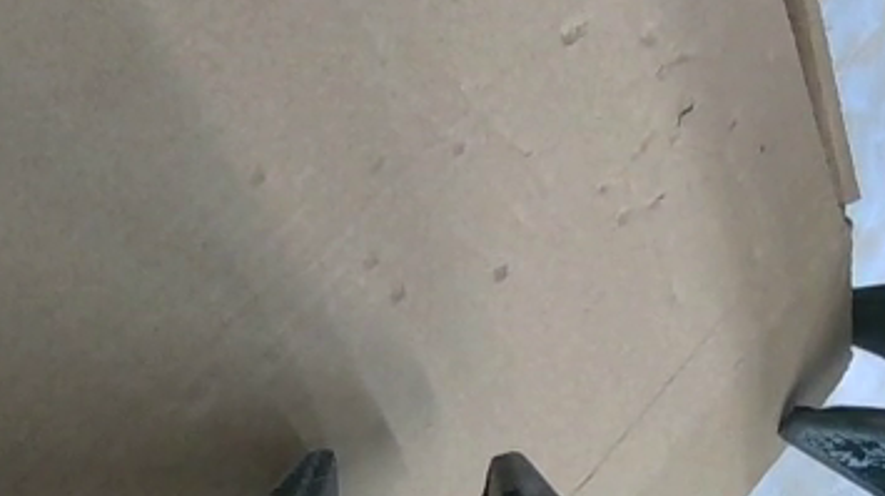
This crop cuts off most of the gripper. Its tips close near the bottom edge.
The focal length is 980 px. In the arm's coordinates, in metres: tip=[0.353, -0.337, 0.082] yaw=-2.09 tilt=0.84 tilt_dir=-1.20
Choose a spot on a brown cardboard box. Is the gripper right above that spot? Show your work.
Brown cardboard box: pixel (113, 133)
Where the gripper would land: (371, 450)
Error right in the image ≈ -0.041 m
Error up in the image ≈ 0.053 m
Image right, in the arm's axes = (cos(yaw), sin(yaw)) = (cos(-2.09), sin(-2.09)) = (-0.496, -0.868)
Image up, in the arm's axes = (-sin(yaw), cos(yaw)) = (0.868, -0.496)
Move = error right * image right + error up * image up = -0.041 * (-0.496, -0.868) + 0.053 * (0.868, -0.496) = (0.066, 0.009) m
Goal = tip + move = (0.353, -0.337) + (0.066, 0.009) = (0.419, -0.328) m
Distance to move = sqrt(0.066^2 + 0.009^2) = 0.067 m
Lined up (within 0.02 m)? 0.067 >= 0.02, so no
